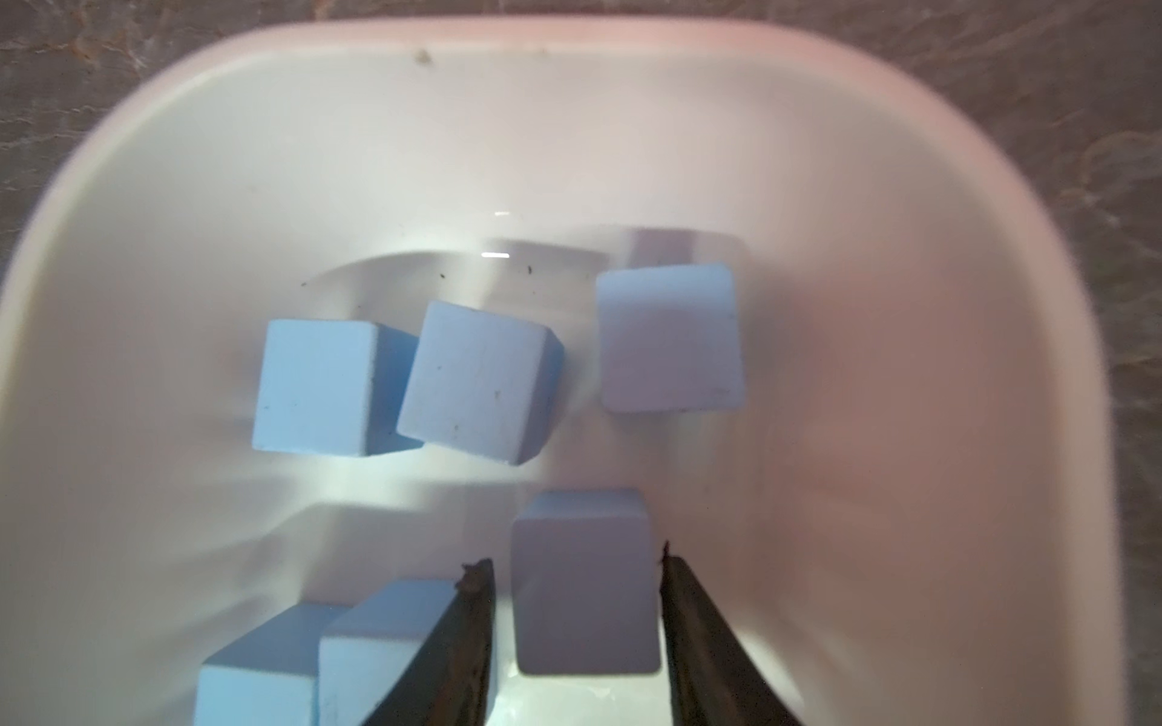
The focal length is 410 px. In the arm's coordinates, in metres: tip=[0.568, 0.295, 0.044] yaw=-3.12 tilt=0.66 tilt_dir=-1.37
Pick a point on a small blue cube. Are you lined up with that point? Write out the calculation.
Small blue cube: at (336, 366)
Going straight down, the gripper lands at: (576, 588)
Offset right in the image ≈ -0.055 m
Offset up in the image ≈ 0.047 m
Image right, in the arm's axes = (cos(yaw), sin(yaw)) = (cos(-3.12), sin(-3.12)) = (-1.000, -0.022)
Image up, in the arm's axes = (-sin(yaw), cos(yaw)) = (0.022, -1.000)
Move = offset right · image right + offset up · image up = -0.055 · (-1.000, -0.022) + 0.047 · (0.022, -1.000) = (0.056, -0.046) m
Goal = tip + move = (0.568, 0.295) + (0.056, -0.046) = (0.624, 0.249) m
Distance to move = √(0.056² + (-0.046)²) = 0.072 m
Lined up (within 0.02 m)? 0.072 ≥ 0.02, so no
